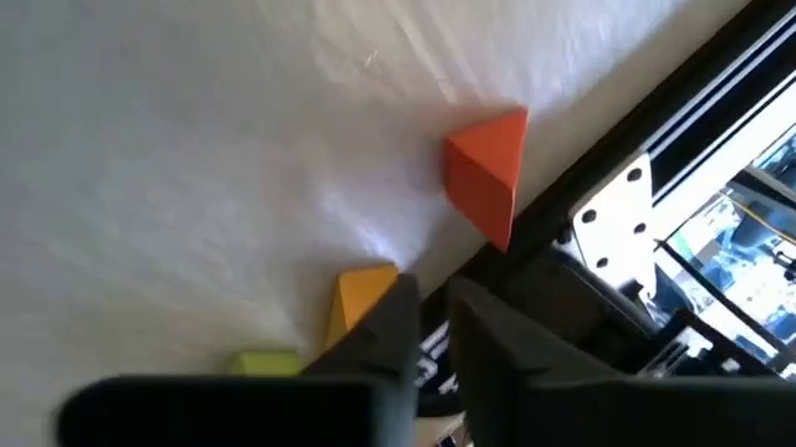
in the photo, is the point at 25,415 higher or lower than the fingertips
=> The point at 25,415 is lower in the photo.
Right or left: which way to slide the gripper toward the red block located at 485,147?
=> Right, judging by the image.
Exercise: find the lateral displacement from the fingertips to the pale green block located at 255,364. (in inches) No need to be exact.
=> For the pale green block located at 255,364: 3in left.
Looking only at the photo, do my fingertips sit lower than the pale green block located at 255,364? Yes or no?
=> No.
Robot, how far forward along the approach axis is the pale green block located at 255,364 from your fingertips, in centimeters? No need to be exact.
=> Still 4cm.
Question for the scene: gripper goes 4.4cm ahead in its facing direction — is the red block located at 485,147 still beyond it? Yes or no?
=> yes
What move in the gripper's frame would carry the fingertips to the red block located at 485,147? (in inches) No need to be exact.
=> Using the gripper's own axes, the move from the fingertips to the red block located at 485,147 is 1in right, 1in up and 2in forward.
